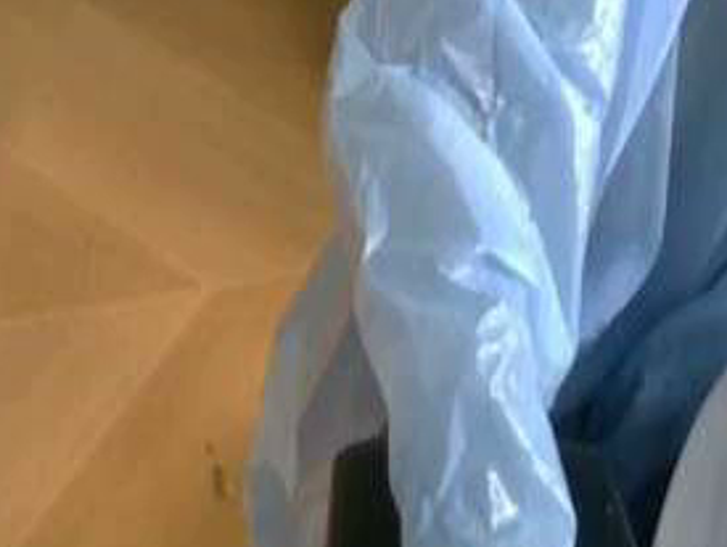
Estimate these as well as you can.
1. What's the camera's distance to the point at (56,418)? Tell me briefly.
It's 54.7 cm away.
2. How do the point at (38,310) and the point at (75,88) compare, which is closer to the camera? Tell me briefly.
It looks like the point at (38,310) is nearer.
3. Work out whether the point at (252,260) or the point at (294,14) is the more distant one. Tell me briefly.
The farther one is the point at (294,14).
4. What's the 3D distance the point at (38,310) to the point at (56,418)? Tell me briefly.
About 7.2 cm.
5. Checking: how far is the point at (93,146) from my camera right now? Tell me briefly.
67.9 cm or so.
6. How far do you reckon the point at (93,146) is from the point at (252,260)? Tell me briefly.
It comes to 15.1 cm.
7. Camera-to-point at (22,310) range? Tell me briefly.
59.1 cm or so.
